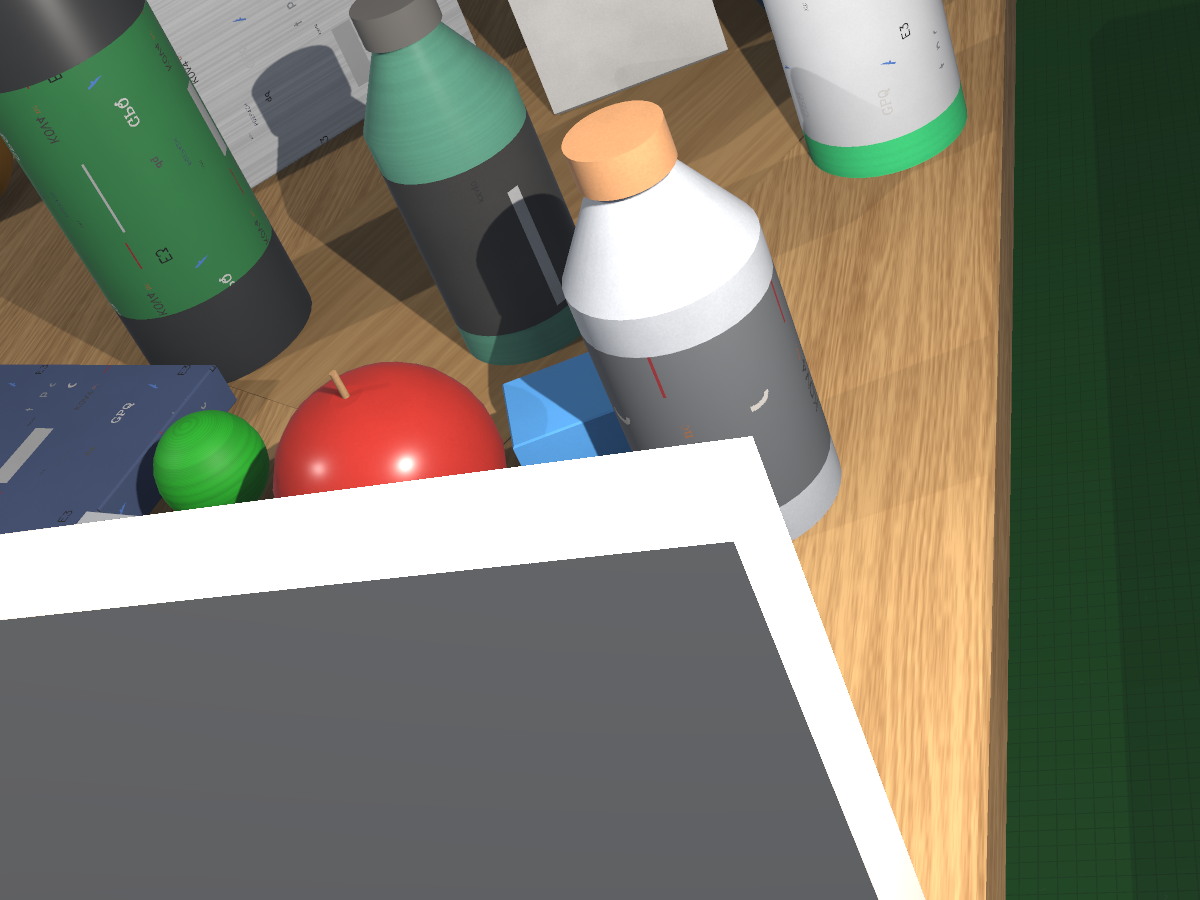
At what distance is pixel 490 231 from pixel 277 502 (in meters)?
0.37

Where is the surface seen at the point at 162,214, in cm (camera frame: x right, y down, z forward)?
(-17.4, -9.4, 66.0)

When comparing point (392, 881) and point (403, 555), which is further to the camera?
point (392, 881)

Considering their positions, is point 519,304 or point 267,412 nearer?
point 519,304

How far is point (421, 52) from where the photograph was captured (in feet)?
1.90

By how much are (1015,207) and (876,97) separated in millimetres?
1599

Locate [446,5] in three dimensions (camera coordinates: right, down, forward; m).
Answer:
(-0.080, -0.230, 0.860)

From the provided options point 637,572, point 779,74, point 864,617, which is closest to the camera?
point 637,572

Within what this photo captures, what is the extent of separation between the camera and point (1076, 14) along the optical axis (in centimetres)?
247.2

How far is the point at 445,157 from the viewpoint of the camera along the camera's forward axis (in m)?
0.59

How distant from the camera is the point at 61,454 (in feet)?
2.21

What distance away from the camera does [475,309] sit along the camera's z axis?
2.074 ft

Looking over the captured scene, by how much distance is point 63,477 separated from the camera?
65.8 centimetres

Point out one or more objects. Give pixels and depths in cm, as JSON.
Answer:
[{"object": "ball", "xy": [210, 461], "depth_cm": 60.5}]

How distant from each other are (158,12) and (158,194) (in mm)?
170

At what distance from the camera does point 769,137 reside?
0.71m

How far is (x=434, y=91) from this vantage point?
1.906 ft

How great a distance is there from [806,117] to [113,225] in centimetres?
27.9
